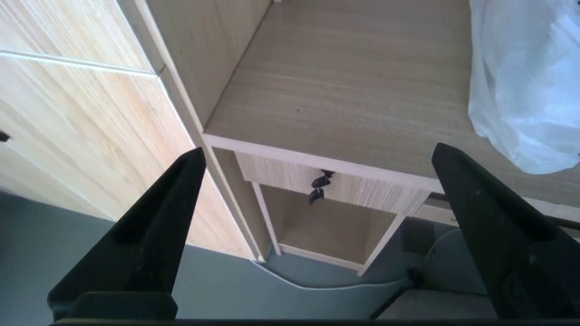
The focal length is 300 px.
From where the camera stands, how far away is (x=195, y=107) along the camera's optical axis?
0.366 metres

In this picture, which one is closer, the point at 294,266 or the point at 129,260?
the point at 129,260

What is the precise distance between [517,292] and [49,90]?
1.582 feet

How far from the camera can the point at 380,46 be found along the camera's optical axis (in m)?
0.479

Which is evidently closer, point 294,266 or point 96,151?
point 96,151

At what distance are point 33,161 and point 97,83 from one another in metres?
0.441

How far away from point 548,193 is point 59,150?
2.441 ft

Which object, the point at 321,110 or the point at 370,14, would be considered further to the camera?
the point at 370,14

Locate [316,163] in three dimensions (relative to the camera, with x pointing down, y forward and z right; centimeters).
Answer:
(-0.7, 38.2, 3.6)

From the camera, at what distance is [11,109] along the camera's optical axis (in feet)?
1.425

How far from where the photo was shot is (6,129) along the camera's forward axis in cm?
49.9

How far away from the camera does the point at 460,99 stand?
0.415m

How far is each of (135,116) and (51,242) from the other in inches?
43.65

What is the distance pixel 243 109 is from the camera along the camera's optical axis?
416mm

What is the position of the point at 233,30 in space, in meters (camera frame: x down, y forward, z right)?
(-0.203, 0.426, -0.081)

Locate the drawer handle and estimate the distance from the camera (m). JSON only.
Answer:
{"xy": [318, 184], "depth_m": 0.410}

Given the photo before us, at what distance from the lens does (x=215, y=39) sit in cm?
37.9

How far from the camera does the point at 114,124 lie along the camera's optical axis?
1.316 feet
